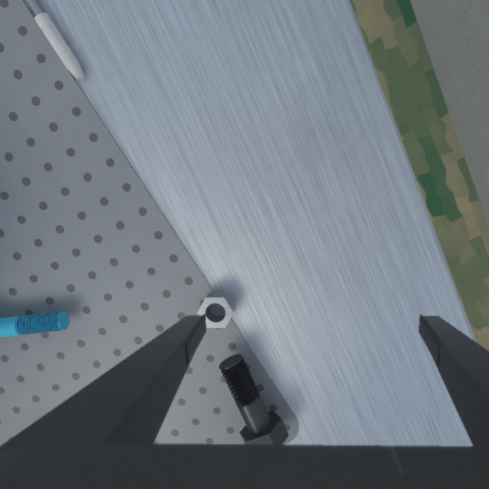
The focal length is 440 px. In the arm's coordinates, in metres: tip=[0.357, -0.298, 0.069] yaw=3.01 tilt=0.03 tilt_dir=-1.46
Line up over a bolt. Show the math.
Bolt: at (252, 404)
Spot straight below the gripper: (313, 261)
Error right in the image ≈ -0.037 m
Error up in the image ≈ -0.085 m
Image right, in the arm's axes = (cos(yaw), sin(yaw)) = (cos(3.01), sin(3.01)) = (-0.991, 0.131)
Image up, in the arm's axes = (-sin(yaw), cos(yaw)) = (-0.131, -0.991)
Move = error right × image right + error up × image up = -0.037 × (-0.991, 0.131) + (-0.085) × (-0.131, -0.991) = (0.048, 0.079) m
Target = tip + move = (0.357, -0.298) + (0.048, 0.079) = (0.405, -0.219) m
Distance to move = √(0.048² + 0.079²) = 0.092 m
Lined up to begin with (within 0.02 m)? 0.092 ≥ 0.02, so no
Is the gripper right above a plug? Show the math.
Plug: at (56, 41)
Spot straight below the gripper: (313, 261)
Error right in the image ≈ -0.140 m
Error up in the image ≈ 0.126 m
Image right, in the arm's axes = (cos(yaw), sin(yaw)) = (cos(3.01), sin(3.01)) = (-0.991, 0.131)
Image up, in the arm's axes = (-sin(yaw), cos(yaw)) = (-0.131, -0.991)
Move = error right × image right + error up × image up = -0.140 × (-0.991, 0.131) + 0.126 × (-0.131, -0.991) = (0.122, -0.143) m
Target = tip + move = (0.357, -0.298) + (0.122, -0.143) = (0.479, -0.441) m
Distance to move = √(0.122² + (-0.143)²) = 0.188 m
Lined up (within 0.02 m)? 0.188 ≥ 0.02, so no
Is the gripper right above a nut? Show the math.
Nut: at (221, 301)
Spot straight below the gripper: (313, 261)
Error right in the image ≈ -0.055 m
Error up in the image ≈ -0.021 m
Image right, in the arm's axes = (cos(yaw), sin(yaw)) = (cos(3.01), sin(3.01)) = (-0.991, 0.131)
Image up, in the arm's axes = (-sin(yaw), cos(yaw)) = (-0.131, -0.991)
Move = error right × image right + error up × image up = -0.055 × (-0.991, 0.131) + (-0.021) × (-0.131, -0.991) = (0.057, 0.014) m
Target = tip + move = (0.357, -0.298) + (0.057, 0.014) = (0.414, -0.284) m
Distance to move = √(0.057² + 0.014²) = 0.059 m
Lined up (within 0.02 m)? 0.059 ≥ 0.02, so no
